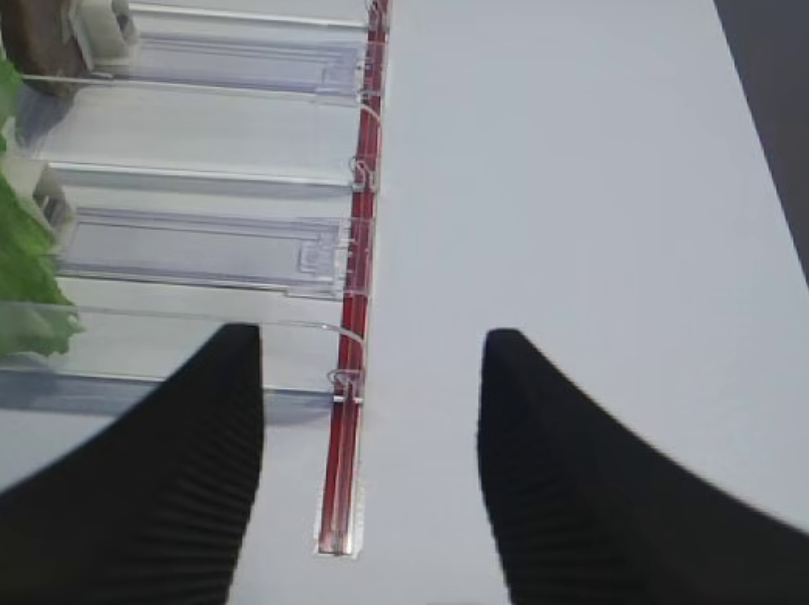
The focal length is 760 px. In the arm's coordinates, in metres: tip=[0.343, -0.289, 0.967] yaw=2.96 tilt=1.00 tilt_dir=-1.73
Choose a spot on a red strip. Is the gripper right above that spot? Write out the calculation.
Red strip: pixel (354, 328)
Where the gripper would land: (391, 572)
Offset right in the image ~ -0.015 m
Offset up in the image ~ 0.093 m
Image right, in the arm's axes = (cos(yaw), sin(yaw)) = (cos(2.96), sin(2.96)) = (-0.984, 0.181)
Image up, in the arm's axes = (-sin(yaw), cos(yaw)) = (-0.181, -0.984)
Move = offset right * image right + offset up * image up = -0.015 * (-0.984, 0.181) + 0.093 * (-0.181, -0.984) = (-0.002, -0.094) m
Goal = tip + move = (0.343, -0.289) + (-0.002, -0.094) = (0.341, -0.383) m
Distance to move = sqrt((-0.002)**2 + (-0.094)**2) = 0.094 m
Lined up (within 0.02 m)? 0.094 >= 0.02, so no
